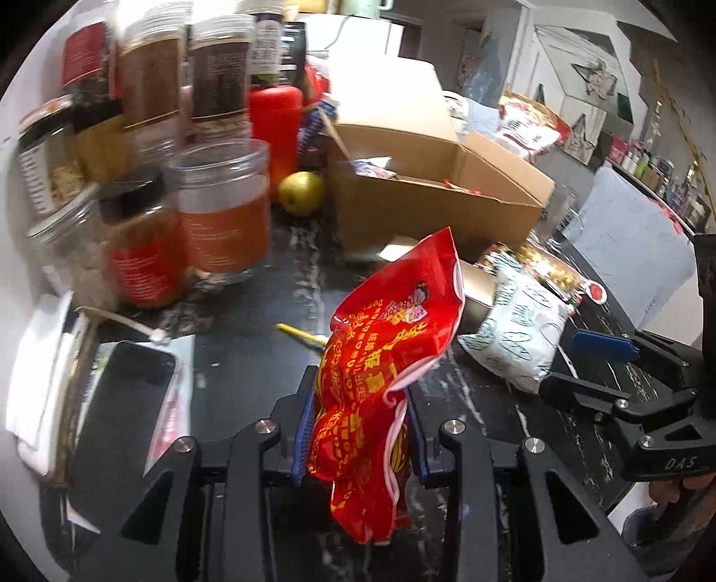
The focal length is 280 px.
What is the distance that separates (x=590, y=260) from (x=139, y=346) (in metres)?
0.951

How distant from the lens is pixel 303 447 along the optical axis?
0.246ft

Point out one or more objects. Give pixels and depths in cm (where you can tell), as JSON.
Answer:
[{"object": "dark marbled desk", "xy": [251, 287], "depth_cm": 22.7}, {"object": "crowded jars", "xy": [224, 202], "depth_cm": 17.3}, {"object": "red snack bag", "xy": [381, 372]}]

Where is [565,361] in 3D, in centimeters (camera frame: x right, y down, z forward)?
(21.1, 6.0, 21.4)

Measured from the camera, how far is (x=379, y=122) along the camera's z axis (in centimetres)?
37.5

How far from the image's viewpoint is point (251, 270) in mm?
229

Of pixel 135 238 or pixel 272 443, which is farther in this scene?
pixel 135 238

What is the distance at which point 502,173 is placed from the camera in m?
0.325

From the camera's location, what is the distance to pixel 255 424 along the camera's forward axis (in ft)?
0.252

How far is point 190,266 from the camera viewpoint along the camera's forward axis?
21.1 cm

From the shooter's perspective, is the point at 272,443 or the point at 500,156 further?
the point at 500,156

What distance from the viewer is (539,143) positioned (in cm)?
37.4

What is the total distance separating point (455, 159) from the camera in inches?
16.86

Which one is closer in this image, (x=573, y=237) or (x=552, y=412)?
(x=552, y=412)

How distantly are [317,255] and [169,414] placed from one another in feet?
0.634

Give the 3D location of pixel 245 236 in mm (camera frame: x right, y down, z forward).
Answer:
(-89, -53, 203)

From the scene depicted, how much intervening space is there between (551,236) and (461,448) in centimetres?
41.2

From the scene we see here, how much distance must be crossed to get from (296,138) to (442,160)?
0.891 feet
